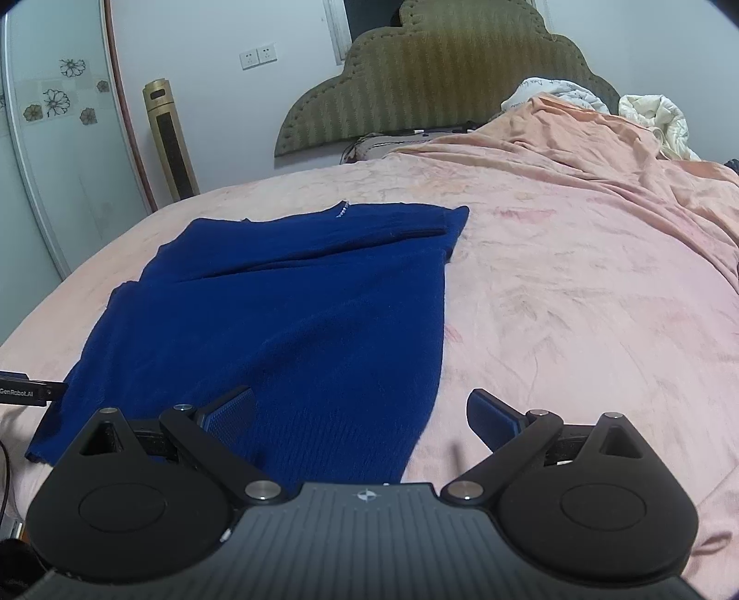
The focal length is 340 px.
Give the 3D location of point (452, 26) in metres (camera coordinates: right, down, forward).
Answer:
(0.414, -1.356, 1.195)

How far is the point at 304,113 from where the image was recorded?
1.40 meters

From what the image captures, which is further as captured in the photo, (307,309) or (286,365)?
(307,309)

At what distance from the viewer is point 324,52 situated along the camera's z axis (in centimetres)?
128.1

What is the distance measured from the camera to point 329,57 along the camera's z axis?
4.250 ft

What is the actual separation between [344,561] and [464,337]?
213 mm

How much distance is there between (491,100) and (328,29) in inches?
34.50

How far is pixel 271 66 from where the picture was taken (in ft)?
4.20

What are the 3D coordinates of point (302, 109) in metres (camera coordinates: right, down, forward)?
(-0.293, -0.923, 1.386)

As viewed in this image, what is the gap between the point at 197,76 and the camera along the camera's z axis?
1.24 metres

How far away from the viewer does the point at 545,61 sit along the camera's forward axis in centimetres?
129.5

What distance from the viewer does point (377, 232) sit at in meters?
0.39

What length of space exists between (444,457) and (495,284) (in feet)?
0.55

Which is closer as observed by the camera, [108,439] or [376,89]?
[108,439]

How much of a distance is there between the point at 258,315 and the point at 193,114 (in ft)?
5.26

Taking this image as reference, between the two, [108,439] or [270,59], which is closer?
[108,439]

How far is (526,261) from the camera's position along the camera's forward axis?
11.92 inches

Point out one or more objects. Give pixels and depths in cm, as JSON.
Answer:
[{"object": "orange cover", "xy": [601, 158], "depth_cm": 52.3}, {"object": "green padded headboard", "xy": [442, 78], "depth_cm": 135.2}, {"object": "gold tower fan", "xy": [169, 138], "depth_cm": 117.7}]
